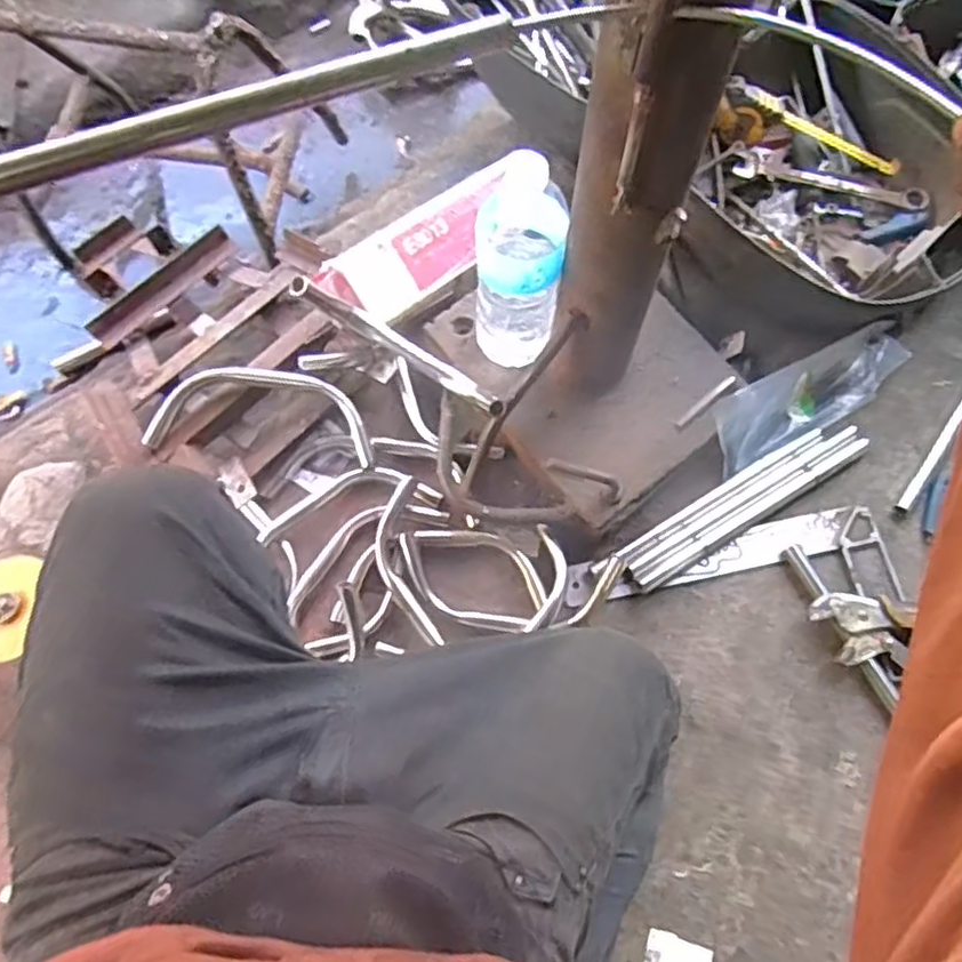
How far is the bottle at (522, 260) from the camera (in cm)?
70.8
